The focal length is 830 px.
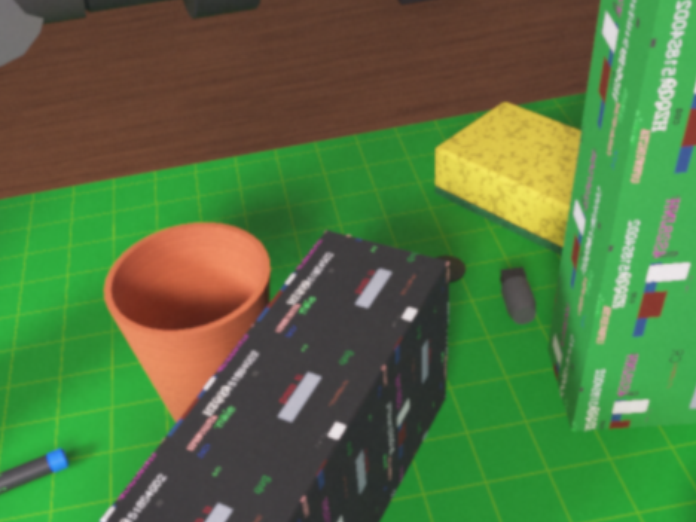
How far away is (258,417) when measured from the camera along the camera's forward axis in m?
0.305

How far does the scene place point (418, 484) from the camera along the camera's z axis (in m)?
0.388

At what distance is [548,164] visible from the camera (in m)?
0.512

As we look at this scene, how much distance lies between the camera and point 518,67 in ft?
7.269

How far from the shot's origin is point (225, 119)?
2.140 m

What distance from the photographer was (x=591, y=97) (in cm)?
34.2

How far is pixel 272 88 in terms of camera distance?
2239 millimetres
